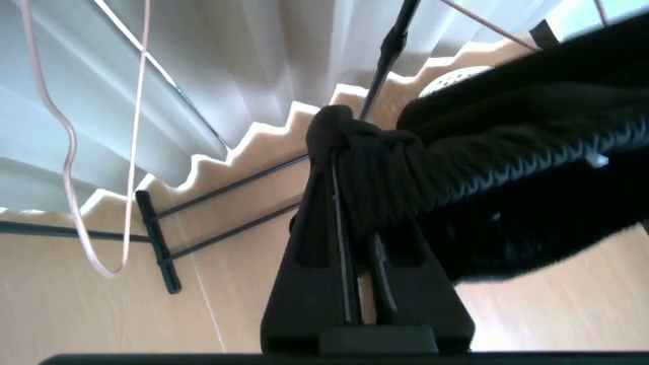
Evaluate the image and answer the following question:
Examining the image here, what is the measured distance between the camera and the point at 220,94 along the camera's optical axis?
0.921 metres

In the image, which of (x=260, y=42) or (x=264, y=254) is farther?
(x=264, y=254)

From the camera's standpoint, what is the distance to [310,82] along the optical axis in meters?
1.094

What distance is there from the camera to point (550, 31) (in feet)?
4.525

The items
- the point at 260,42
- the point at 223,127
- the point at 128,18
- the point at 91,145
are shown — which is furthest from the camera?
the point at 223,127

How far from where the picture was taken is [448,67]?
4.592 ft

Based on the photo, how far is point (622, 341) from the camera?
116.9 centimetres

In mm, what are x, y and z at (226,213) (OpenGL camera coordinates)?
(-358, -114, -1253)

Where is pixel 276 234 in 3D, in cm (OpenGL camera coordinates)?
(-17.0, -19.2, -124.0)

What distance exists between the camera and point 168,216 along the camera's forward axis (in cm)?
124.6

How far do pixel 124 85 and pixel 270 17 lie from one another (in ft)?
1.200

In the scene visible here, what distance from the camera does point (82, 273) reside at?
1194 mm

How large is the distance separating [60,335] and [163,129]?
2.692 ft

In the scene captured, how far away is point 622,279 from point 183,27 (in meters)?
1.626

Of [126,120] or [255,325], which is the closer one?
[126,120]

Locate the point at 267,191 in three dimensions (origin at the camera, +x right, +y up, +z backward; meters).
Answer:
(-0.209, -0.031, -1.275)

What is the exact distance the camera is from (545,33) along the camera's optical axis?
4.608ft

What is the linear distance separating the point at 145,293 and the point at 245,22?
999 mm

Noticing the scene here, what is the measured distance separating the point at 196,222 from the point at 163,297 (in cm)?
28.3

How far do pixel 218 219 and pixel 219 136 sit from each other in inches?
12.95

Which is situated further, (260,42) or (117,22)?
(260,42)

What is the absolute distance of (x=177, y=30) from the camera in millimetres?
647

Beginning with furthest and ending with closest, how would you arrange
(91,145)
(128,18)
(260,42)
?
(91,145)
(260,42)
(128,18)
